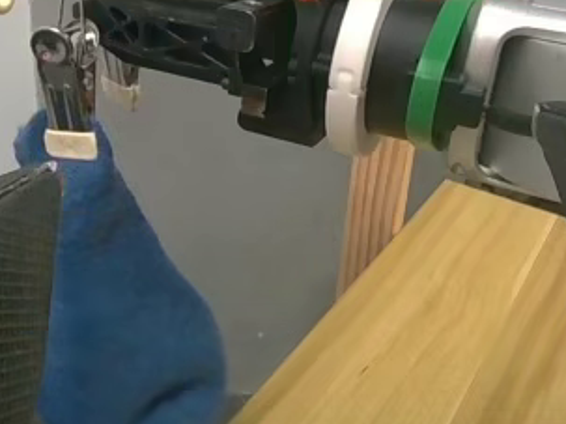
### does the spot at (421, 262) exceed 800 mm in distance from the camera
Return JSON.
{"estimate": false}

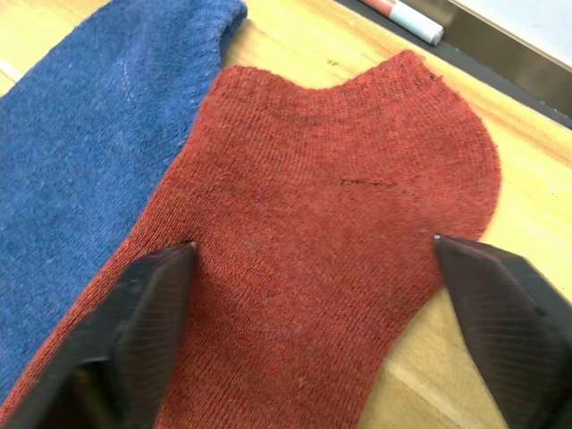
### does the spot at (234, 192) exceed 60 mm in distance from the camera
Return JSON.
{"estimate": true}

